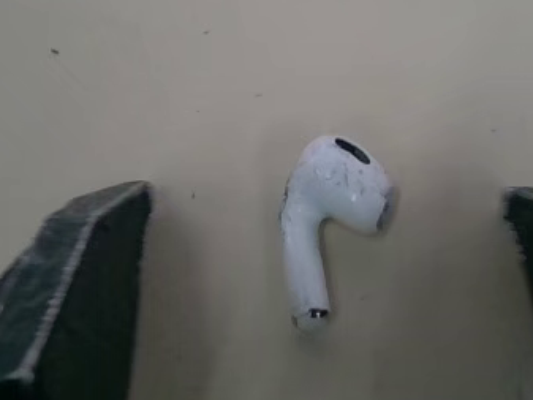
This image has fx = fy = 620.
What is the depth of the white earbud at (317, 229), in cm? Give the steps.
True span ≈ 2.4 cm
Opposite edges: (286, 280), (366, 151)
Span in the image = √((366 - 286)² + (280 - 151)²) = 152 px
Depth = focal length × true span / span in the image = 620 × 2.4 / 152 = 9.8 cm
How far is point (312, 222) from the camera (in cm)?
9.8
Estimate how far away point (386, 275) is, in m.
0.099
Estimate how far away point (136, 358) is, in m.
0.093
